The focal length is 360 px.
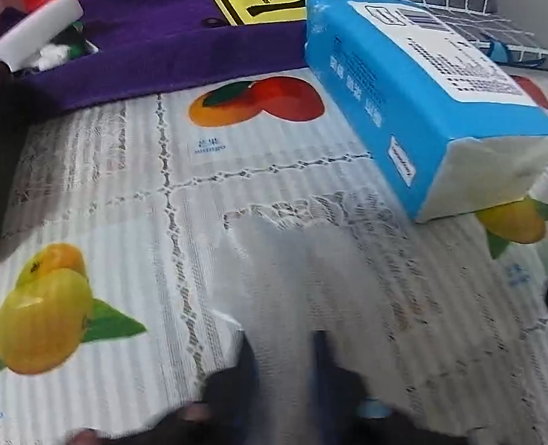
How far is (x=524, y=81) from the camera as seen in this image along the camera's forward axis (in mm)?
276

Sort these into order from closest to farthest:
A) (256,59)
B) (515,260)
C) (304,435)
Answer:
1. (304,435)
2. (515,260)
3. (256,59)

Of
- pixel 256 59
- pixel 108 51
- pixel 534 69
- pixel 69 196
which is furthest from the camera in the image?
pixel 534 69

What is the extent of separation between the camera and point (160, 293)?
0.449ft

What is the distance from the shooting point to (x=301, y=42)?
23.2cm

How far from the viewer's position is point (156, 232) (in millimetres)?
156

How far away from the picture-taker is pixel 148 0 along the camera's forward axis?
0.323 m

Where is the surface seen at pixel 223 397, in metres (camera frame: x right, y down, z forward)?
(-0.013, 0.045, 0.084)

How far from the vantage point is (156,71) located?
8.33 inches

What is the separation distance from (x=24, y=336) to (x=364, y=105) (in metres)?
0.197

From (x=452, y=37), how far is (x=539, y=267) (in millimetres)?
141

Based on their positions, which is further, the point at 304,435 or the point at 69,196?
the point at 69,196

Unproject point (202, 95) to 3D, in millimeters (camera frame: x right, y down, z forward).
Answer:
(-46, -82, 219)

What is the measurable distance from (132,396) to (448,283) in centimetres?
13.5

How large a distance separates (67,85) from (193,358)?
0.638 feet

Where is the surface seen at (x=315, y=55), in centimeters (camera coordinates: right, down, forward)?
(2.7, -11.3, 22.2)

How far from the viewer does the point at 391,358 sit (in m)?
0.121

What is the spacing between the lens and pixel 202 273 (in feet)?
0.469

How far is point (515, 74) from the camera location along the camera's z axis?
28.2 centimetres

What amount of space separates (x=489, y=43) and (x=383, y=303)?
11.69 inches

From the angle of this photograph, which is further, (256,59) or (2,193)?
(256,59)

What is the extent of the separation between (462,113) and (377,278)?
0.077 m

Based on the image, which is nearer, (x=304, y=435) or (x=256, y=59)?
(x=304, y=435)
